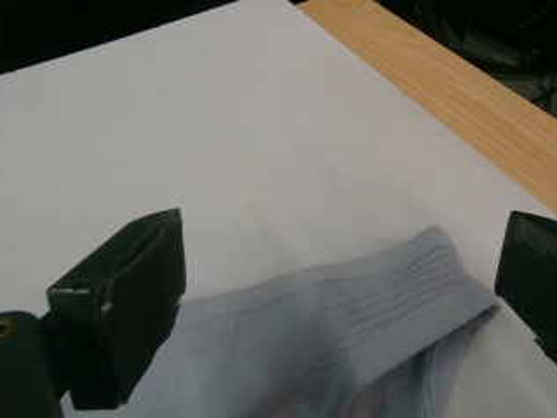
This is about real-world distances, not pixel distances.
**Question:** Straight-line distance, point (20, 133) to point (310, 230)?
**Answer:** 21.9 centimetres

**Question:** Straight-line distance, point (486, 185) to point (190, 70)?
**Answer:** 23.9 centimetres

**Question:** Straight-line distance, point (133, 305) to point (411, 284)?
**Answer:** 12.2 centimetres

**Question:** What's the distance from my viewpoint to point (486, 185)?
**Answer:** 22.3 centimetres

